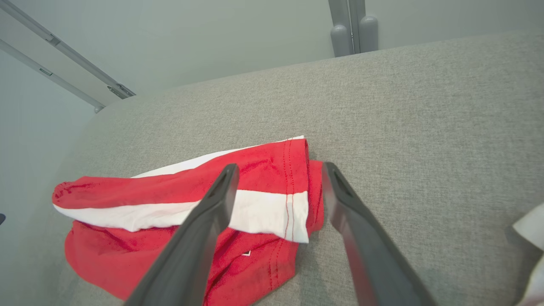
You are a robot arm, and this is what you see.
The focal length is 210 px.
**Question:** Compute the depth of the point at (271,285) in camera coordinates. Give it in cm. Just the number.
**Answer:** 15.2

**Question:** Compute the depth of the point at (252,158) in camera coordinates. Give it in cm. Just the number.
**Answer:** 19.0

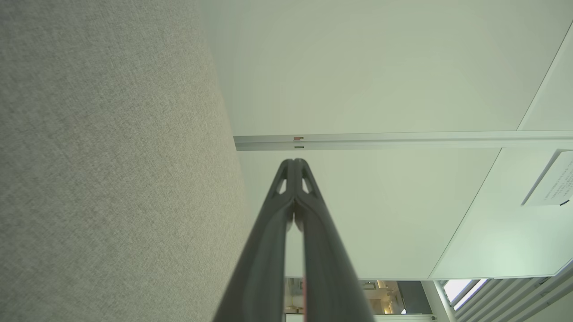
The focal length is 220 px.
**Question:** Compute the depth of the point at (454,165) in camera coordinates. Give it in cm. Just the number.
**Answer:** 82.1

**Question:** Compute the depth of the point at (220,55) in camera coordinates. Give it in cm. Just the number.
**Answer:** 63.0

